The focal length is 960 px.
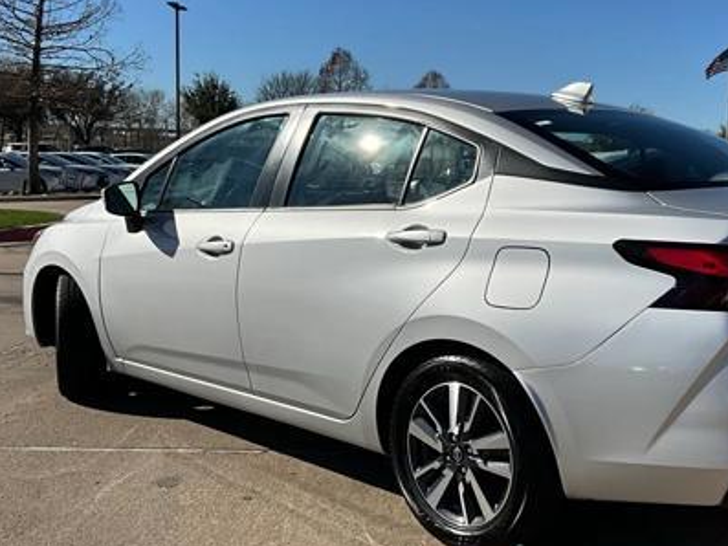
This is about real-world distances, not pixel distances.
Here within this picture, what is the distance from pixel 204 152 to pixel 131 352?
1.09 meters

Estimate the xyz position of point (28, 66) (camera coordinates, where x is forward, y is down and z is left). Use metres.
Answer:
(26.07, -5.30, 8.63)

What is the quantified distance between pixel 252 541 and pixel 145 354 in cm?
146

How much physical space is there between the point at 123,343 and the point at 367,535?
1895mm

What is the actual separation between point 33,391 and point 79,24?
21.1m

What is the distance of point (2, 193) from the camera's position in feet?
105

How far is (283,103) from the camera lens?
4.42 metres

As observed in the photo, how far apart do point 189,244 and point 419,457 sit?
1586mm

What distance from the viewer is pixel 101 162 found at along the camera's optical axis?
36.4 metres

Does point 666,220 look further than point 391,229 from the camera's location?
No

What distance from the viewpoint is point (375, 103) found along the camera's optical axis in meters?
4.00

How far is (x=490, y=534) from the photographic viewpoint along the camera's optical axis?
3347 mm

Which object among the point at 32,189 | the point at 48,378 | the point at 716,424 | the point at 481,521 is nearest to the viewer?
the point at 716,424

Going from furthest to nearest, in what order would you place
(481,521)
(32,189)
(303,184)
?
(32,189) → (303,184) → (481,521)

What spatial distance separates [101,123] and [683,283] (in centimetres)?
7775

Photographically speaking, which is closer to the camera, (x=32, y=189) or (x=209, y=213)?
(x=209, y=213)

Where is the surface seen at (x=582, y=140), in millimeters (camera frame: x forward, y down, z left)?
(3539, -495, -812)

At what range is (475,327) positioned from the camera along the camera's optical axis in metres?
3.21

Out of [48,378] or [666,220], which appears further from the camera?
[48,378]

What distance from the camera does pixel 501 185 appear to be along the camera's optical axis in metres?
3.37

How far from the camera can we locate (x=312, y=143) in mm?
4189

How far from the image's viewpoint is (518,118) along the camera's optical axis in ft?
12.0

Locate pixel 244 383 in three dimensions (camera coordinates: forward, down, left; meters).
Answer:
(4.29, 0.49, 0.53)
